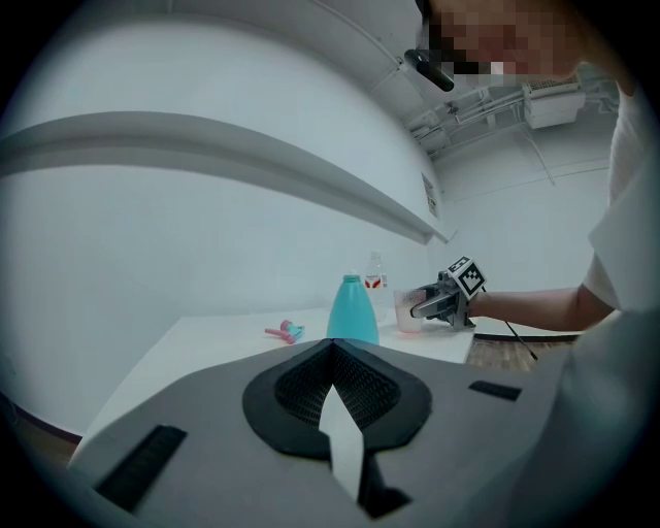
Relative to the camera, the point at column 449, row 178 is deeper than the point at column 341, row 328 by 1.89m.
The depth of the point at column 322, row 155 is 0.71m.
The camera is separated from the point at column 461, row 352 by 0.21m.
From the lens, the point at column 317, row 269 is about 0.81m away.
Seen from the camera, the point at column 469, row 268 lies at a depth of 0.26m.
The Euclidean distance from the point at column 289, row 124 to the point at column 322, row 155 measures 0.23m.
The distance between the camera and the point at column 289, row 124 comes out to 0.60m.
